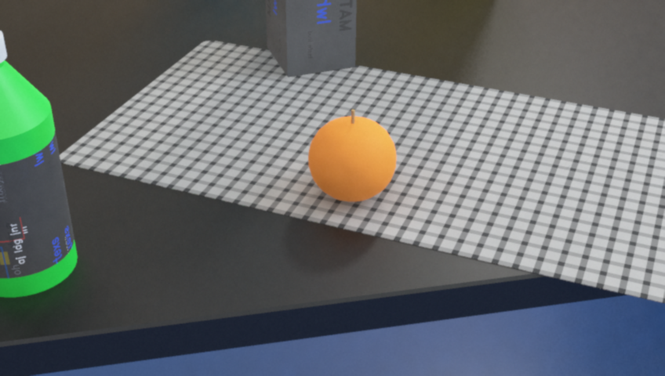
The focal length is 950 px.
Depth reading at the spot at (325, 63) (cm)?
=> The spot at (325, 63) sits about 86.4 cm away.
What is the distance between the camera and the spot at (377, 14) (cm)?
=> Around 98.6 cm.
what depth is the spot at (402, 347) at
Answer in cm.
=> Maybe 153.7 cm.
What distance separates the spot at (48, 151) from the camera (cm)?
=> About 56.7 cm.
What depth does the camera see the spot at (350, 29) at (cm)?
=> Roughly 85.5 cm.
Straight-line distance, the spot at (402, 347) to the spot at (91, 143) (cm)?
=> 88.7 cm
